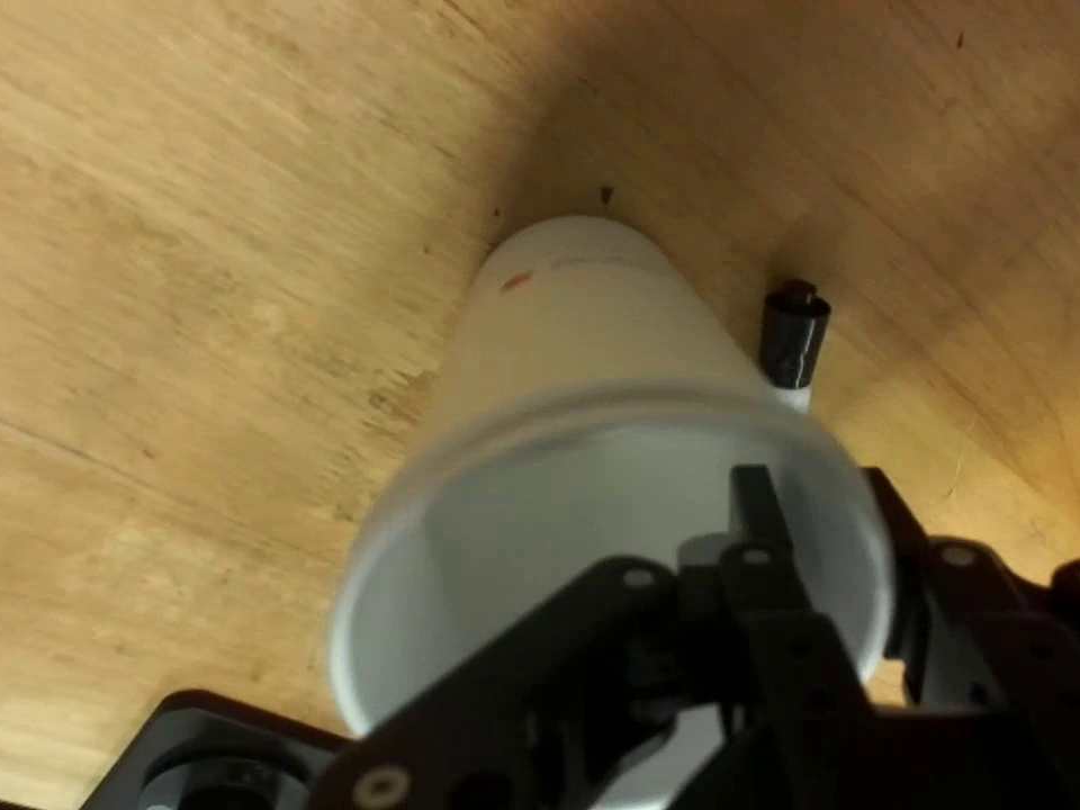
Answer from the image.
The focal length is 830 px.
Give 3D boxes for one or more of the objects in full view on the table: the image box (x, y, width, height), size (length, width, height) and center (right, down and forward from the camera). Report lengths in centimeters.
1. black marker: [759, 280, 72, 132]; [3.4, 1.6, 2.0]; [6.7, -1.7, 22.3] cm

